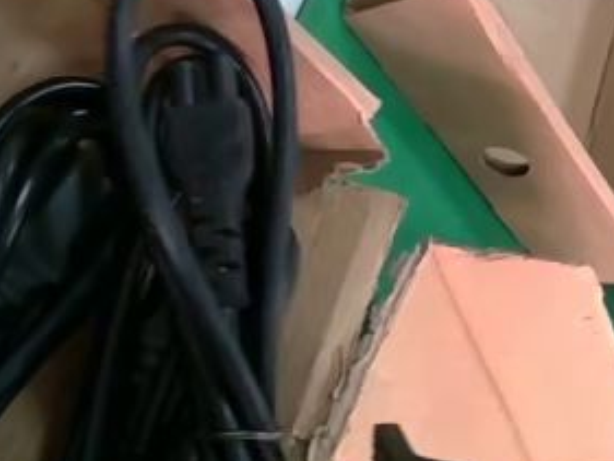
Question: How far is point (64, 191) from me, looking through this camera, in inches? Leave out the unit.
Answer: 8.4

Question: distance between point (64, 191) and point (307, 197), in inches? Leave out the unit.
Answer: 3.4

Question: Is point (307, 197) nearer to the point the photo was taken from than point (512, 160)? Write 1 for yes and 0 for no.
Answer: 1

Question: what depth is point (580, 221) at
Report lengths in inches. Leave out the unit.
Answer: 13.9

Question: Which one is more in the foreground, point (22, 64) or point (442, 57)?
Answer: point (22, 64)

Question: i need the depth for point (363, 27)
Report lengths in inches. Leave out the unit.
Answer: 12.0

